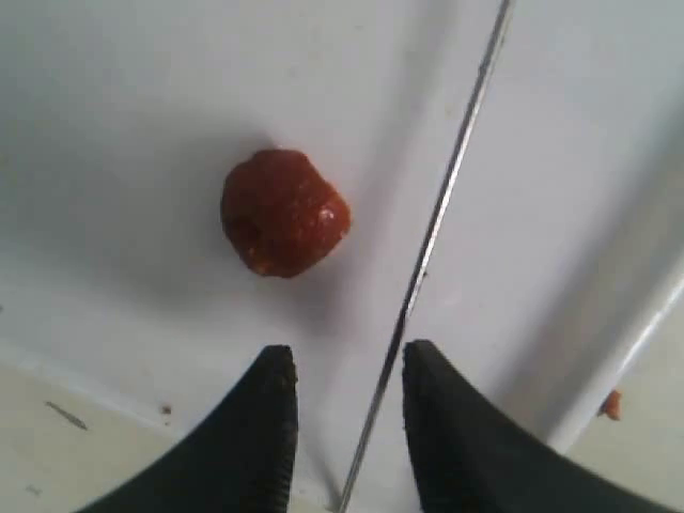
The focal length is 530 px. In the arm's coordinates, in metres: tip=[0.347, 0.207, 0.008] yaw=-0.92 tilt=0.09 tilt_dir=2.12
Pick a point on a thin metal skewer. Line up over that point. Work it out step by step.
Thin metal skewer: at (497, 34)
Spot straight below the gripper: (352, 334)
Error right in the picture ≈ 0.029 m
Error up in the picture ≈ 0.075 m
Picture right, in the arm's axes = (cos(yaw), sin(yaw)) = (cos(-0.92), sin(-0.92)) = (0.606, -0.796)
Picture up, in the arm's axes = (-sin(yaw), cos(yaw)) = (0.796, 0.606)
Move = error right × picture right + error up × picture up = 0.029 × (0.606, -0.796) + 0.075 × (0.796, 0.606) = (0.077, 0.022) m
Target = tip + move = (0.347, 0.207) + (0.077, 0.022) = (0.424, 0.229) m
Length of the move = √(0.077² + 0.022²) = 0.080 m
Already lined up (within 0.02 m)? 0.080 ≥ 0.02, so no
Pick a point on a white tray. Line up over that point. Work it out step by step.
White tray: at (134, 100)
Spot straight below the gripper: (352, 334)
Error right in the picture ≈ -0.055 m
Error up in the picture ≈ 0.058 m
Picture right, in the arm's axes = (cos(yaw), sin(yaw)) = (cos(-0.92), sin(-0.92)) = (0.606, -0.796)
Picture up, in the arm's axes = (-sin(yaw), cos(yaw)) = (0.796, 0.606)
Move = error right × picture right + error up × picture up = -0.055 × (0.606, -0.796) + 0.058 × (0.796, 0.606) = (0.013, 0.079) m
Target = tip + move = (0.347, 0.207) + (0.013, 0.079) = (0.360, 0.286) m
Length of the move = √(0.013² + 0.079²) = 0.080 m
Already lined up (within 0.02 m)? 0.080 ≥ 0.02, so no
